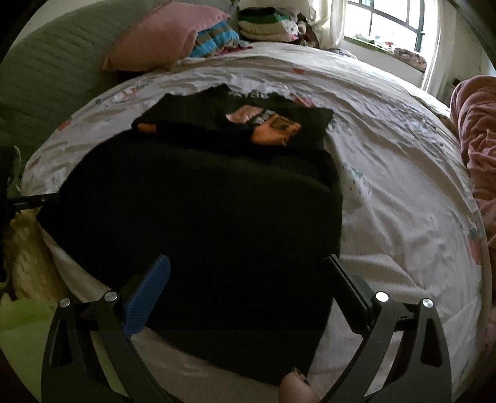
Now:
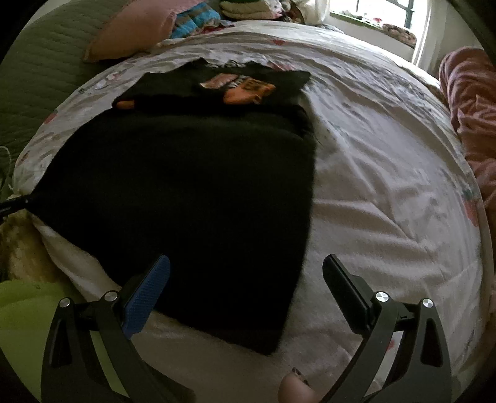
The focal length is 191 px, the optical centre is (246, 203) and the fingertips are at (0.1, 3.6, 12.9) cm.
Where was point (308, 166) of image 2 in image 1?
[336, 221]
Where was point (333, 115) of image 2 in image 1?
[355, 159]
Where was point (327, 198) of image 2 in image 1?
[351, 253]
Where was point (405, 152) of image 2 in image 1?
[420, 198]
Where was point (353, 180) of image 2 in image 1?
[374, 234]
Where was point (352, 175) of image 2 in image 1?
[373, 229]
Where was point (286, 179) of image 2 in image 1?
[316, 235]
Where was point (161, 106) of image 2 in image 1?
[186, 137]
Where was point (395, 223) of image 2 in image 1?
[407, 273]
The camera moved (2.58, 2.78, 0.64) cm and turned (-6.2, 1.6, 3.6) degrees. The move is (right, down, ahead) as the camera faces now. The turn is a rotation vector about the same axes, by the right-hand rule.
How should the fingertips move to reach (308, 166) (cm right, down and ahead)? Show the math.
In image 1: (336, 221)
Lens distortion: too large to triangulate
Estimated depth ≈ 16.7 cm
Right of the camera ≈ 5.8 cm
Down from the camera ≈ -3.5 cm
Offset = (right, down, depth) - fingertips = (5.8, -3.5, 16.7) - (0.1, 3.6, 12.9) = (5.7, -7.1, 3.8) cm
Between the fingers? no
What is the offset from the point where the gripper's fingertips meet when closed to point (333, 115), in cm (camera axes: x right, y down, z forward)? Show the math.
In image 1: (355, 159)
Lens distortion: too large to triangulate
Estimated depth ≈ 24.2 cm
Right of the camera ≈ 13.0 cm
Down from the camera ≈ -13.3 cm
Offset = (right, down, depth) - fingertips = (13.0, -13.3, 24.2) - (0.1, 3.6, 12.9) = (12.9, -16.9, 11.3) cm
Between the fingers? no
